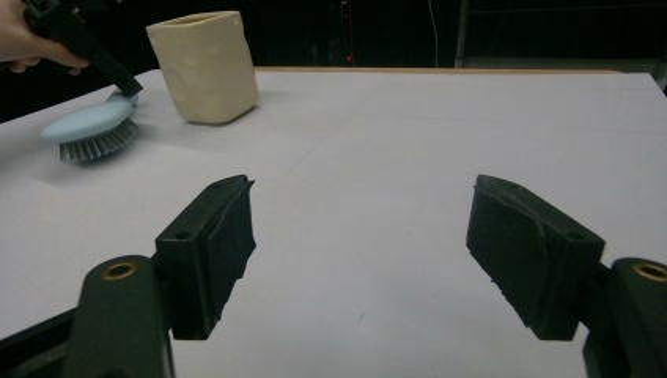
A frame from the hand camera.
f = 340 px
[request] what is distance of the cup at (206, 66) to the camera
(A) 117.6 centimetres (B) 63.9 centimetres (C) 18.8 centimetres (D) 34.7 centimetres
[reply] (D) 34.7 centimetres
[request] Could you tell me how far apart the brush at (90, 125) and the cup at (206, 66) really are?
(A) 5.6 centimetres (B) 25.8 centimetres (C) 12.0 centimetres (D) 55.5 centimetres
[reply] (C) 12.0 centimetres
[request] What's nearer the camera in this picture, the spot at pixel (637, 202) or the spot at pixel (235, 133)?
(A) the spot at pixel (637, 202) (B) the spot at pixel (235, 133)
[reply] (A) the spot at pixel (637, 202)
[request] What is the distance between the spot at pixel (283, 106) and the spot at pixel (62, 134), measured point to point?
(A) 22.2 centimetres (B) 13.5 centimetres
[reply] (A) 22.2 centimetres
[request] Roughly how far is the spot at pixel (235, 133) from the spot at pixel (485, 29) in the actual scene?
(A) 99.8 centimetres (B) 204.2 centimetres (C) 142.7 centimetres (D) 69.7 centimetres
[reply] (C) 142.7 centimetres
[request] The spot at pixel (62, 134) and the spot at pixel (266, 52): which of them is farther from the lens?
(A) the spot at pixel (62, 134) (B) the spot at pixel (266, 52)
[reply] (B) the spot at pixel (266, 52)
